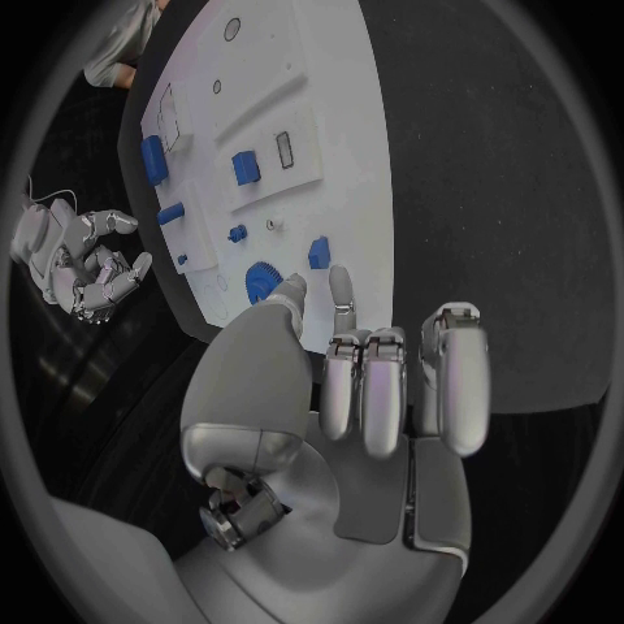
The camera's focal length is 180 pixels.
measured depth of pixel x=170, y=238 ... 23.5 cm.
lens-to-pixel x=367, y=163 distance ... 10.3 cm.
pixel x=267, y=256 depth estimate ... 18.2 cm.
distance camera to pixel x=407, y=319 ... 15.0 cm.
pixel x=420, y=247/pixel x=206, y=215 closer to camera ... Pixel x=420, y=247.
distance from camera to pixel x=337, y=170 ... 11.4 cm.
